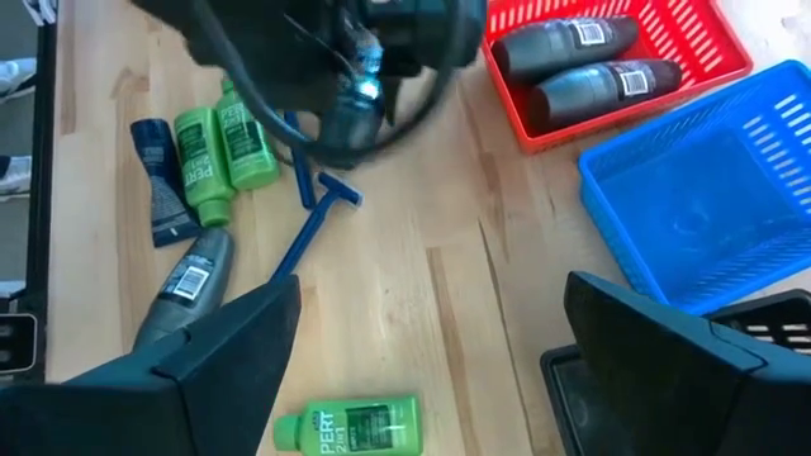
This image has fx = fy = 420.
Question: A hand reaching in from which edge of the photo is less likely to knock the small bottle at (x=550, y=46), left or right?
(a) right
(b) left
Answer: (b)

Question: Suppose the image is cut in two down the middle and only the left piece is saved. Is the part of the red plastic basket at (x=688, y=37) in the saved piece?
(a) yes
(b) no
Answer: (b)

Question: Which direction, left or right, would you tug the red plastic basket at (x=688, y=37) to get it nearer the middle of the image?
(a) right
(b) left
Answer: (b)

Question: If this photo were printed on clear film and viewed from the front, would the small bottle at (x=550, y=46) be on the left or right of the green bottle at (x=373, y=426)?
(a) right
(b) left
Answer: (a)

